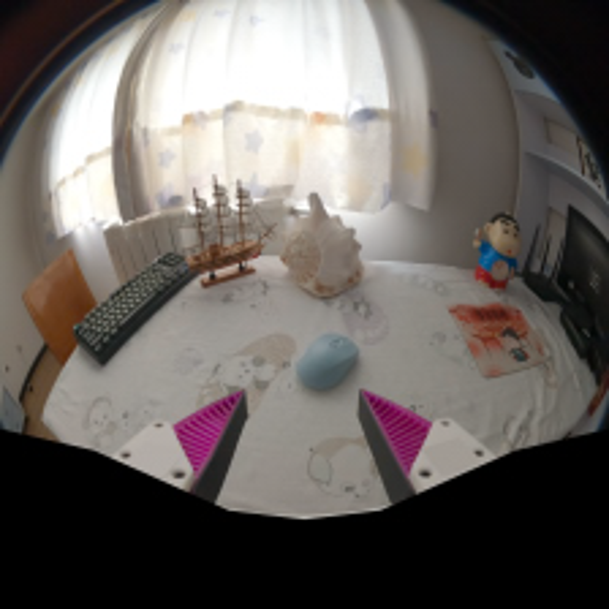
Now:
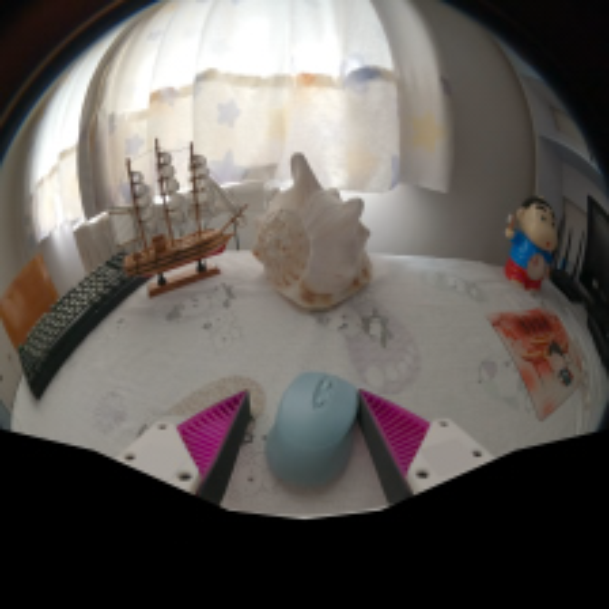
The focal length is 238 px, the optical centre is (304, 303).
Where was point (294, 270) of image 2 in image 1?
[310, 271]
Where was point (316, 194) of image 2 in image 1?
[325, 222]
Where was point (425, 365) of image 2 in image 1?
[392, 331]
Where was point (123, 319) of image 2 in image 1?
[185, 302]
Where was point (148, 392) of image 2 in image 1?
[218, 345]
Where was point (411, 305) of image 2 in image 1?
[388, 296]
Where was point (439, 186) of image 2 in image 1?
[422, 205]
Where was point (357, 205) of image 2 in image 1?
[350, 232]
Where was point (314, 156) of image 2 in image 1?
[322, 183]
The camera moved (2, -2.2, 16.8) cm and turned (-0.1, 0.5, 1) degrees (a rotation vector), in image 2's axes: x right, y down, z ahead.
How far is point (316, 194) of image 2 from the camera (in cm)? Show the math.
Same point in image 1: (325, 222)
Lens distortion: too large to triangulate
Depth: about 28.3 cm
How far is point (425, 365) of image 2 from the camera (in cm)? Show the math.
Same point in image 1: (392, 331)
Lens distortion: too large to triangulate
Depth: about 22.8 cm
